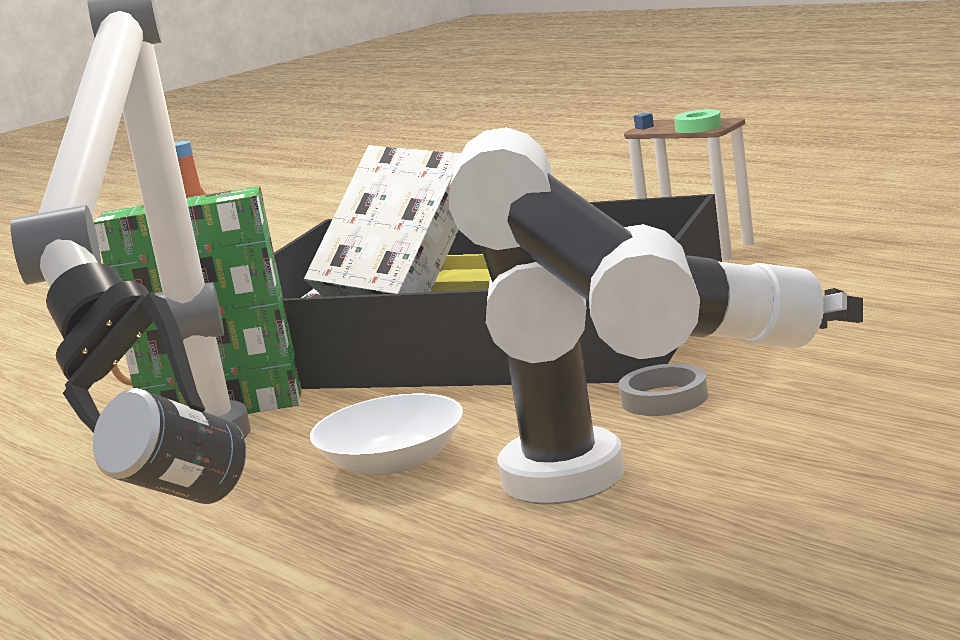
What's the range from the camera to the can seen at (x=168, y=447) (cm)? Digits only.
120
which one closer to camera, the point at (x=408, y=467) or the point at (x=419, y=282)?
point at (x=408, y=467)
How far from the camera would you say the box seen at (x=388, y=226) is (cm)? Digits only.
196
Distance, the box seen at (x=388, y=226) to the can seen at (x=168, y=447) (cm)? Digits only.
80
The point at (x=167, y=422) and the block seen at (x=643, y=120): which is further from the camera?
block seen at (x=643, y=120)
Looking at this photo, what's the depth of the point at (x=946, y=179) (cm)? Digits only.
244
